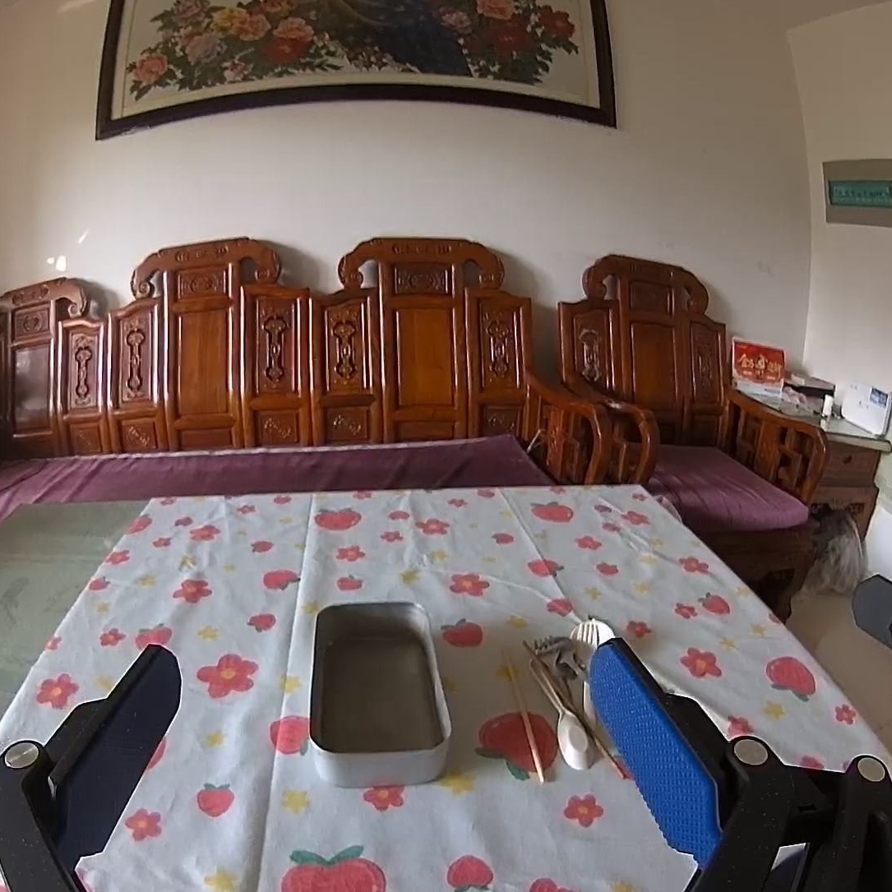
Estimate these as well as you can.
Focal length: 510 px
Question: Is the metal tin at <378, 729> too wide relative to a 4 inches gripper opening? (Y/N)
Answer: Y

Question: If the pale chopstick at <510, 666> had to go to where the metal tin at <378, 729> is, what would the move be in the camera's left/right, up/down and forward/back directions? (in inches) No need to be exact.
Answer: 6 inches to the left; 1 inch down; 3 inches back

